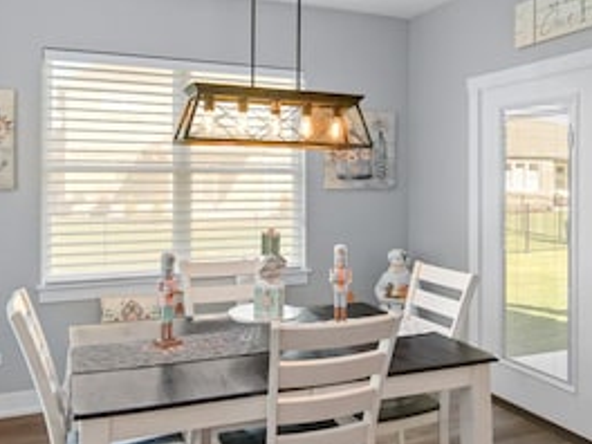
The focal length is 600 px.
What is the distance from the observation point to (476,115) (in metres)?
4.02

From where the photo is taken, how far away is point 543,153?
354 cm

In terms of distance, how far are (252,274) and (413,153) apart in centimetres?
193

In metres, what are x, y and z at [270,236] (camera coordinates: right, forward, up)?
(-0.12, 2.74, -0.06)

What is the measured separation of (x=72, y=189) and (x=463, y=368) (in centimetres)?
261

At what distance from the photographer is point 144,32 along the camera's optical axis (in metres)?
3.83

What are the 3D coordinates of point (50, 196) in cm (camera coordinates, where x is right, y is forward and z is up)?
(-154, 369, 17)

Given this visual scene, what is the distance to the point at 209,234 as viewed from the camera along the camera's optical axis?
4117 mm

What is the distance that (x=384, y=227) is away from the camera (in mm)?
4671

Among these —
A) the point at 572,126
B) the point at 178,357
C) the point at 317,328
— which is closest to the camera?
the point at 317,328

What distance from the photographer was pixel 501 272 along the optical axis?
12.7 ft

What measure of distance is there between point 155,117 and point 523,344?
2.75 metres

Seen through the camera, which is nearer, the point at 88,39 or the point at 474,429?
the point at 474,429

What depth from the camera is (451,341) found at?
257 centimetres

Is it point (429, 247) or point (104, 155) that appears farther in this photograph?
point (429, 247)

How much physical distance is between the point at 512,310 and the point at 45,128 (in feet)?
10.3

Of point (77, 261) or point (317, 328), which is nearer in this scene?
point (317, 328)

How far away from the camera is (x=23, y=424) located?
353 cm

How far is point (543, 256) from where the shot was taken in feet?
11.8

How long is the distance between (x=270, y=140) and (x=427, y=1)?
243 centimetres

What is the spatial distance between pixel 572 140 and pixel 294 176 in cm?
187

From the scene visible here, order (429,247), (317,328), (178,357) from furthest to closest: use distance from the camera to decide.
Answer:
1. (429,247)
2. (178,357)
3. (317,328)

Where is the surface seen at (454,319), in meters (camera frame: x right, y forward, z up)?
(0.71, 2.76, -0.43)
